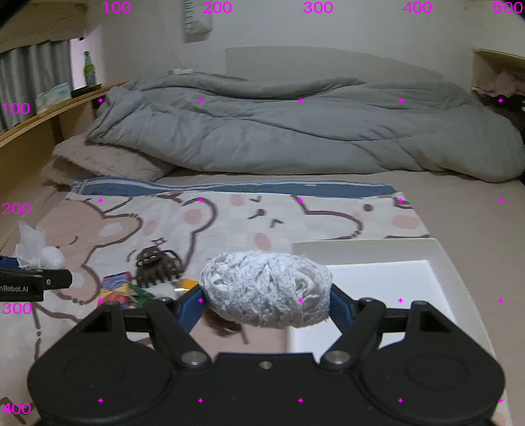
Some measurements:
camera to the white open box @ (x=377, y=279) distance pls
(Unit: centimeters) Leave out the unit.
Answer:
36.2
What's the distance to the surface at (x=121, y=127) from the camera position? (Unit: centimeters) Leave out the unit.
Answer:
58.9
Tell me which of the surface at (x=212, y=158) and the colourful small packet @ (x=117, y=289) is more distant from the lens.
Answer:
surface at (x=212, y=158)
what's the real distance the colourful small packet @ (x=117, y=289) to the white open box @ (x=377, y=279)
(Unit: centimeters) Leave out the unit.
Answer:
42.9
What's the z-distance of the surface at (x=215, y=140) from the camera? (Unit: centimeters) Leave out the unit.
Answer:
68.0
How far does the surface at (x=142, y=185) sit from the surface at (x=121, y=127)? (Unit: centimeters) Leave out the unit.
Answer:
20.3
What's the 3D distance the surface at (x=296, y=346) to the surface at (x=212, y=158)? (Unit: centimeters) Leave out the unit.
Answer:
56.4
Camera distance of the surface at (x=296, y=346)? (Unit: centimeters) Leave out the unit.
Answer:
28.5
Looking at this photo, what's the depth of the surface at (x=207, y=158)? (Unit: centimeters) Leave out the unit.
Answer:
68.0
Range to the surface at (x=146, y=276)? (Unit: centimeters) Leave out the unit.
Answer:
36.2
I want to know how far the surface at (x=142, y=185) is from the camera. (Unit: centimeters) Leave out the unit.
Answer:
61.3
